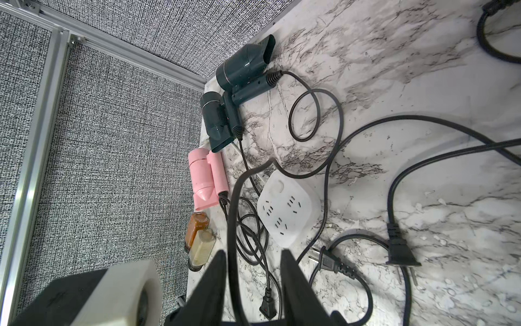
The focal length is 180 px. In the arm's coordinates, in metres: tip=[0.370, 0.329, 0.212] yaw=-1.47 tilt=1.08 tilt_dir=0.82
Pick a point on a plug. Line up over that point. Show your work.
Plug: at (268, 310)
Where the gripper would land: (383, 234)
Gap right in the picture ≈ -0.185 m
Gap up in the picture ≈ -0.129 m
Picture right, in the arm's axes = (cos(yaw), sin(yaw)) = (cos(-1.47), sin(-1.47)) = (0.101, -0.995)
Picture up, in the arm's axes = (-sin(yaw), cos(yaw)) = (0.995, 0.101)
Move = gap right · picture right + gap up · picture up = -0.185 · (0.101, -0.995) + (-0.129) · (0.995, 0.101) = (-0.147, 0.171) m
New position = tip + move = (0.370, 0.329) + (-0.147, 0.171) = (0.223, 0.500) m
Distance to move = √((-0.147)² + 0.171²) = 0.225 m
Lined up before moving (within 0.02 m)? 0.225 ≥ 0.02, so no
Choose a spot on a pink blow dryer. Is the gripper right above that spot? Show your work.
Pink blow dryer: at (205, 161)
Where the gripper would land: (383, 234)
Gap right in the picture ≈ -0.389 m
Gap up in the picture ≈ 0.149 m
Picture right, in the arm's axes = (cos(yaw), sin(yaw)) = (cos(-1.47), sin(-1.47)) = (0.101, -0.995)
Picture up, in the arm's axes = (-sin(yaw), cos(yaw)) = (0.995, 0.101)
Move = gap right · picture right + gap up · picture up = -0.389 · (0.101, -0.995) + 0.149 · (0.995, 0.101) = (0.109, 0.402) m
New position = tip + move = (0.370, 0.329) + (0.109, 0.402) = (0.479, 0.731) m
Distance to move = √(0.109² + 0.402²) = 0.417 m
Lined up (within 0.02 m)? 0.417 ≥ 0.02, so no
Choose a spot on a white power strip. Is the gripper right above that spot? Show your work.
White power strip: at (288, 204)
Where the gripper would land: (383, 234)
Gap right in the picture ≈ -0.116 m
Gap up in the picture ≈ 0.034 m
Picture right, in the arm's axes = (cos(yaw), sin(yaw)) = (cos(-1.47), sin(-1.47)) = (0.101, -0.995)
Picture up, in the arm's axes = (-sin(yaw), cos(yaw)) = (0.995, 0.101)
Move = gap right · picture right + gap up · picture up = -0.116 · (0.101, -0.995) + 0.034 · (0.995, 0.101) = (0.022, 0.119) m
New position = tip + move = (0.370, 0.329) + (0.022, 0.119) = (0.392, 0.448) m
Distance to move = √(0.022² + 0.119²) = 0.121 m
Lined up (within 0.02 m)? 0.121 ≥ 0.02, so no
